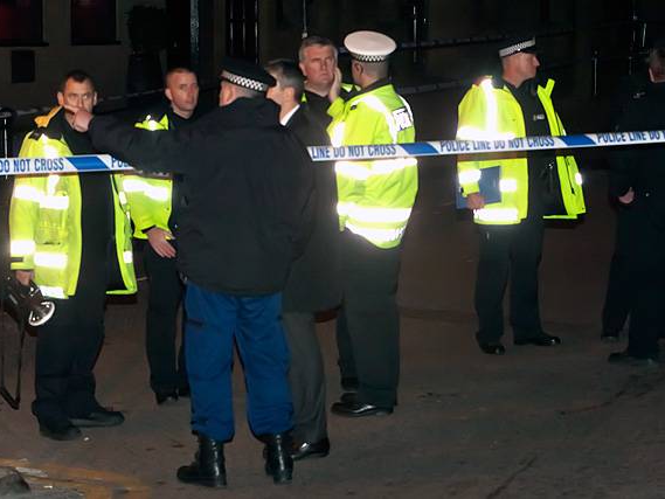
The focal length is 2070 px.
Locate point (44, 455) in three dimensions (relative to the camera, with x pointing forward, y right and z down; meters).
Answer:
(9.36, -1.30, 0.93)

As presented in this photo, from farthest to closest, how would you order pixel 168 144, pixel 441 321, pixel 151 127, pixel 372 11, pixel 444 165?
pixel 372 11 > pixel 444 165 > pixel 441 321 > pixel 151 127 > pixel 168 144

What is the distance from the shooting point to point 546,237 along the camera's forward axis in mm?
16703

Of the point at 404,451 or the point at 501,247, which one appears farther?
the point at 501,247

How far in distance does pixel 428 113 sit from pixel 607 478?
17638mm

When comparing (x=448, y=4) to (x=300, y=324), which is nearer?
(x=300, y=324)

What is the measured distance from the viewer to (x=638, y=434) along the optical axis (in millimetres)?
9613

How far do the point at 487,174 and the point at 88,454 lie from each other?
344cm

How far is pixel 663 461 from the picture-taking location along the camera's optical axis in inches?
356

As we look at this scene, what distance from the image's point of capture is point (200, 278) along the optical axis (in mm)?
8538

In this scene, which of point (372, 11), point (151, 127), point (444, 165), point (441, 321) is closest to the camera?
point (151, 127)

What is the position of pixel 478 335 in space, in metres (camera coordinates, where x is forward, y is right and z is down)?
(12.04, 0.85, 0.50)

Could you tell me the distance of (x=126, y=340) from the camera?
40.6ft

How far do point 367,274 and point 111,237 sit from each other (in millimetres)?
1264

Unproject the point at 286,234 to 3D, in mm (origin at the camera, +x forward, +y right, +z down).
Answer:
(8660, -191, -64)

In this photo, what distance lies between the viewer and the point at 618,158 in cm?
1114

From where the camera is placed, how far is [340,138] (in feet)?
33.2

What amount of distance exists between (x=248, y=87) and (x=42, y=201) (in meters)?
1.51

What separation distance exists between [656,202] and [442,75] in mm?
17403

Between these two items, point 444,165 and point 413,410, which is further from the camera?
point 444,165

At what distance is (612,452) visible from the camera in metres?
9.22

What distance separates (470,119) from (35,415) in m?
3.24

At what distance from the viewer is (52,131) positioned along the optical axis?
9604 millimetres
